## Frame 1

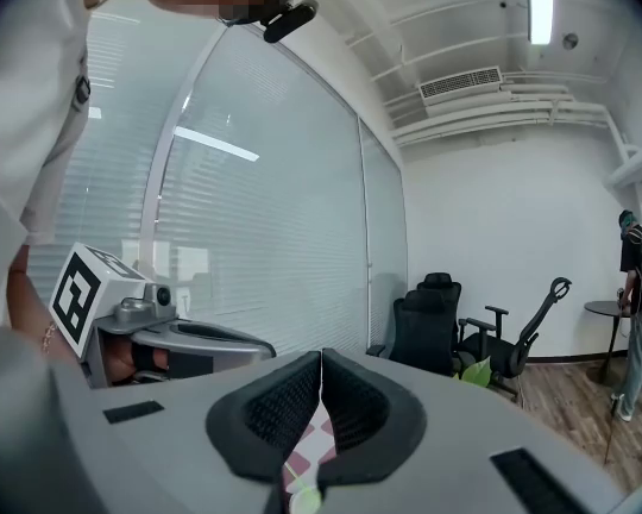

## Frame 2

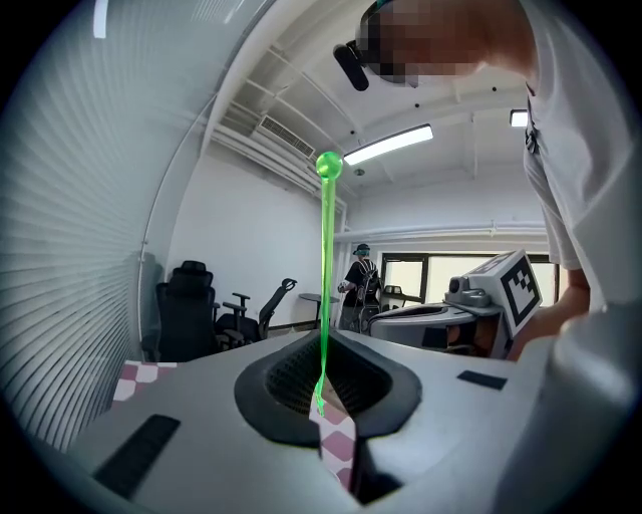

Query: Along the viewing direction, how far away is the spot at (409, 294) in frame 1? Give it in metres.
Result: 1.37
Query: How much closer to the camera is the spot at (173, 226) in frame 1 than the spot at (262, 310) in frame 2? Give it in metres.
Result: 1.36
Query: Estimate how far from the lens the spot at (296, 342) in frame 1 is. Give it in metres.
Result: 0.66
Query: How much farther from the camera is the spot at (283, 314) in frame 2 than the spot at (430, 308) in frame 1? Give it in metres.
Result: 1.36
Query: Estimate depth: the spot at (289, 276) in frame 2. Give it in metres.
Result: 2.72
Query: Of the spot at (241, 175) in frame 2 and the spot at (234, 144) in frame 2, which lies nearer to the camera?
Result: spot at (234, 144) in frame 2
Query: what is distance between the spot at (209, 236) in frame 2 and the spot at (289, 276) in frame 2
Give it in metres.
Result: 1.47
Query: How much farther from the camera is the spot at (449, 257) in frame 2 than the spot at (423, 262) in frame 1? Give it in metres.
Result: 0.30
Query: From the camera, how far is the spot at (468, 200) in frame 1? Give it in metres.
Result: 1.69
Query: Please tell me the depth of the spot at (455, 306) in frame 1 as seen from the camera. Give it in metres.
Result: 1.16
